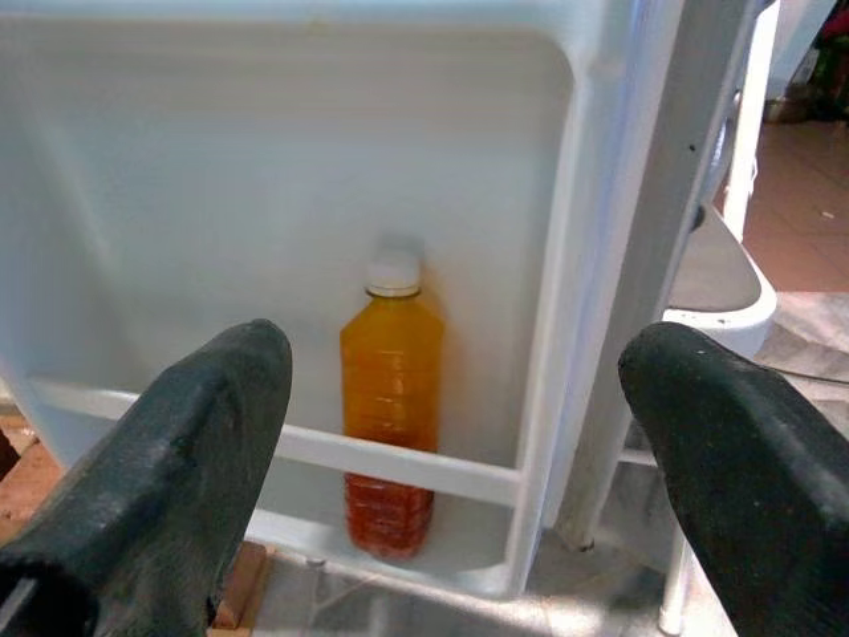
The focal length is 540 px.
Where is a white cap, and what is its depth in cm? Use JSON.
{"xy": [393, 272], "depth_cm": 29.6}
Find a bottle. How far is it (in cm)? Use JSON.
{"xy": [390, 344], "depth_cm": 29.9}
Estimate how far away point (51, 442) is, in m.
0.379
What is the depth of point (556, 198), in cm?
20.8
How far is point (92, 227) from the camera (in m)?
0.351
